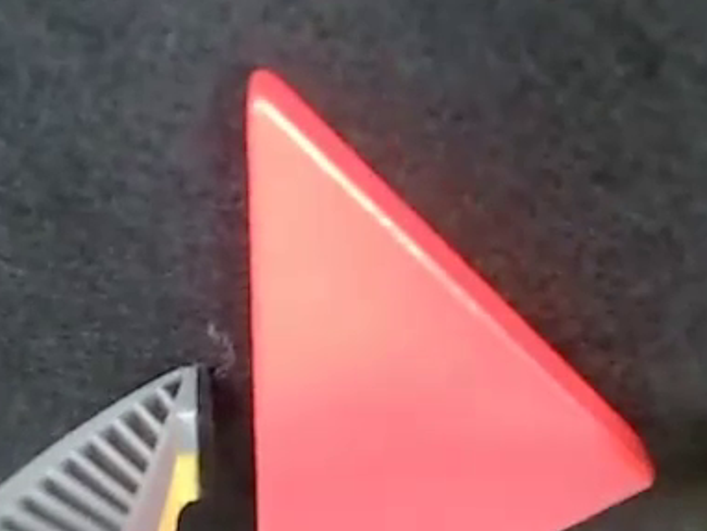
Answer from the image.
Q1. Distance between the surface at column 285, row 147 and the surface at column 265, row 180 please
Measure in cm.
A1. 0.5 centimetres.

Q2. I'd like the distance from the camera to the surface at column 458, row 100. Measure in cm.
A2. 9.5 centimetres.

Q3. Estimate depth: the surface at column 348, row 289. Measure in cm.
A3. 10.5 centimetres.

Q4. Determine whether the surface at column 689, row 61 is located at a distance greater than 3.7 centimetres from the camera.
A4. Yes.

